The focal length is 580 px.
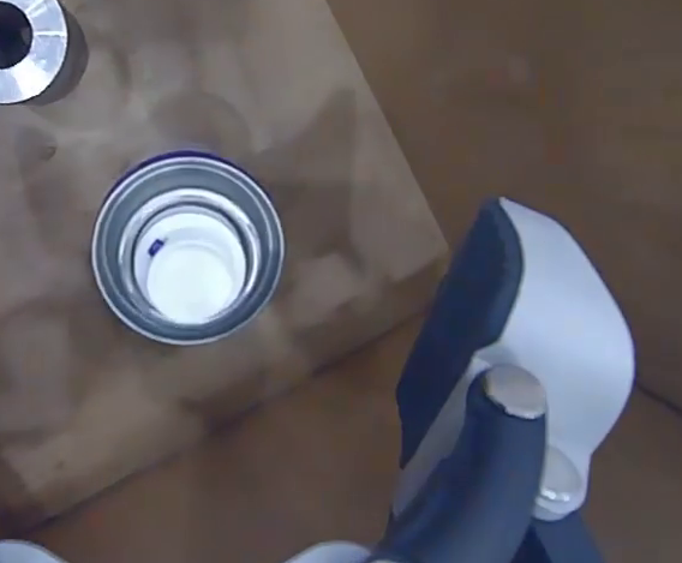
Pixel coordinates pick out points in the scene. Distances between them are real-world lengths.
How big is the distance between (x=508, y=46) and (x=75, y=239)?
0.533ft

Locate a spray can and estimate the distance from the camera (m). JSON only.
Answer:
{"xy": [189, 262], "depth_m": 0.110}

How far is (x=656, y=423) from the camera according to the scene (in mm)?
159

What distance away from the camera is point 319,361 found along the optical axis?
251 millimetres

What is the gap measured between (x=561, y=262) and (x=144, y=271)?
0.07 m

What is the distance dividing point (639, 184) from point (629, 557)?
74mm

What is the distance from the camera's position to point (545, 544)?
8.9cm

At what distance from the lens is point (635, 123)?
0.11 meters

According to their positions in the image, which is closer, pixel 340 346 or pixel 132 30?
pixel 132 30

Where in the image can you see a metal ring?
(1, 33)

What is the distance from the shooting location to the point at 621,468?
6.07 inches

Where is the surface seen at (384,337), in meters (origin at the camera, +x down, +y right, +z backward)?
(0.025, 0.015, -0.251)

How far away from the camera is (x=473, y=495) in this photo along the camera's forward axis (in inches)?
3.04

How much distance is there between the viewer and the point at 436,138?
0.634 ft

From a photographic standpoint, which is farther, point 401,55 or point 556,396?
point 401,55

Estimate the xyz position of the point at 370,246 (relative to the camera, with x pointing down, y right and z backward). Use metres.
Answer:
(-0.011, 0.010, -0.241)

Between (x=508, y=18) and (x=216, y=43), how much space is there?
116 millimetres

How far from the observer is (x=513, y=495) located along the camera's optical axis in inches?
3.09
